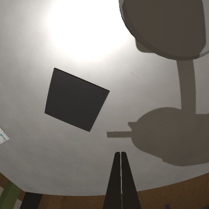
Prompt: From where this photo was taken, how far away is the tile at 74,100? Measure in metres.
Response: Roughly 0.149m from the viewpoint.

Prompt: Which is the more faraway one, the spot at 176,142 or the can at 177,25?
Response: The spot at 176,142.

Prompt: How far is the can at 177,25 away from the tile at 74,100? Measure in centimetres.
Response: Roughly 11.8cm.

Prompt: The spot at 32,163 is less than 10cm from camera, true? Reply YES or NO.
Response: NO

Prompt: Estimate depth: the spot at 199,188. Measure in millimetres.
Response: Maybe 1815mm.

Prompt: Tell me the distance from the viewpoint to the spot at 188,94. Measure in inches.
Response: The spot at 188,94 sits about 5.2in away.

